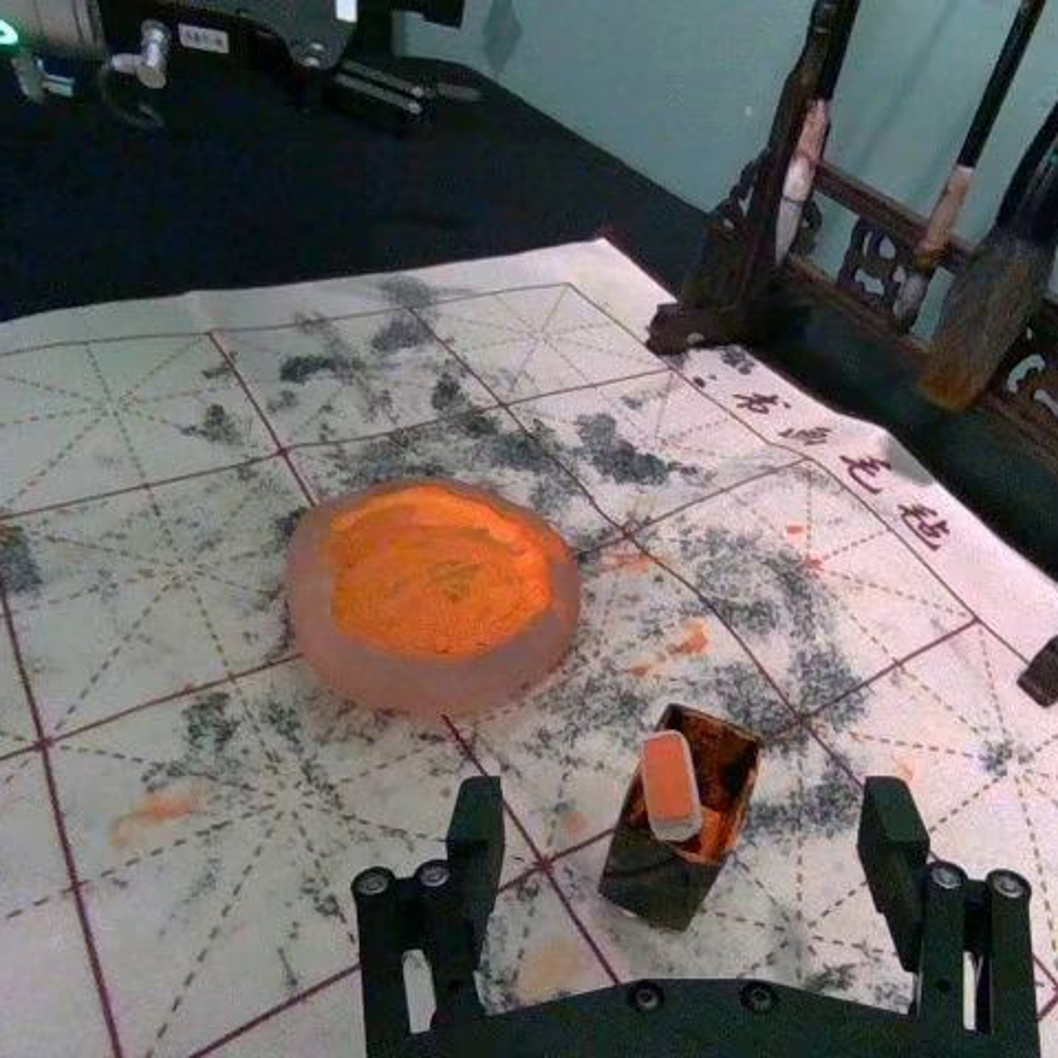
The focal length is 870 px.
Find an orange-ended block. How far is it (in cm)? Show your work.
Pixel: (668, 783)
Edges: (658, 733), (681, 843)
Apparent size = sqrt((681 - 658)**2 + (843 - 733)**2) = 112 px
Real size ~ 2.4 cm
Distance = focal length * real size / apparent size = 870 * 2.4 / 112 = 18.6 cm
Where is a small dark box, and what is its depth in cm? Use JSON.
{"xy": [660, 876], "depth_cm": 20.5}
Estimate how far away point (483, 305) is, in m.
0.461
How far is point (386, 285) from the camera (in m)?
0.460
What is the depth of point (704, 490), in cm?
36.3
